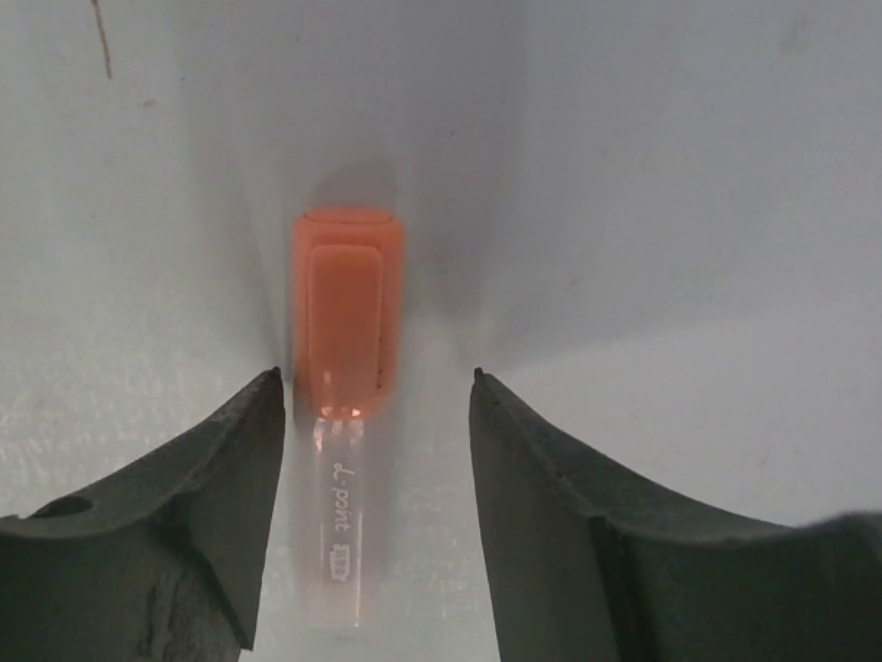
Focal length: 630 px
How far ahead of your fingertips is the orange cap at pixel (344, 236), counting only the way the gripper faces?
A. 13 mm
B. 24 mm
A.
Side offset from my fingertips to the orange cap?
6 mm left.
